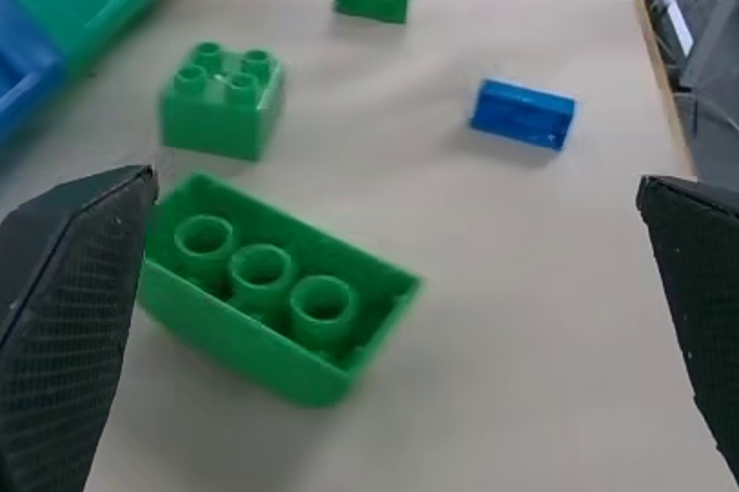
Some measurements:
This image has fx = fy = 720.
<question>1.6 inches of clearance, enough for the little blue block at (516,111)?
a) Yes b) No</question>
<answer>a</answer>
